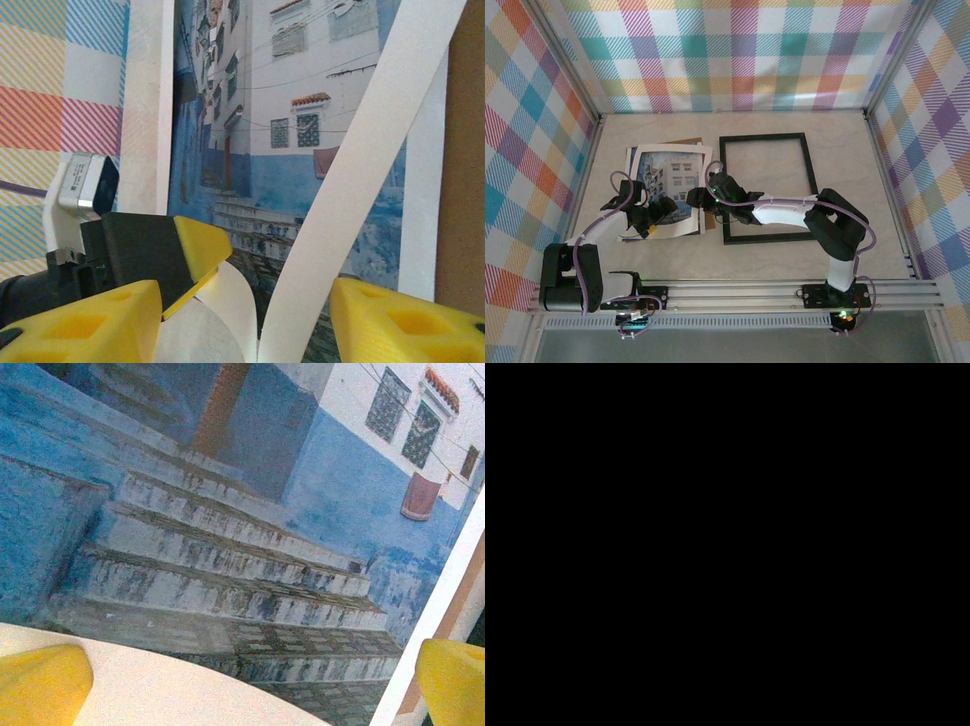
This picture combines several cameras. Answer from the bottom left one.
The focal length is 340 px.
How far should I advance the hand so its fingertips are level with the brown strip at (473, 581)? 9.2 centimetres.
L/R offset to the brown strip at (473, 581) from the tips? Should be 13.1 centimetres right.
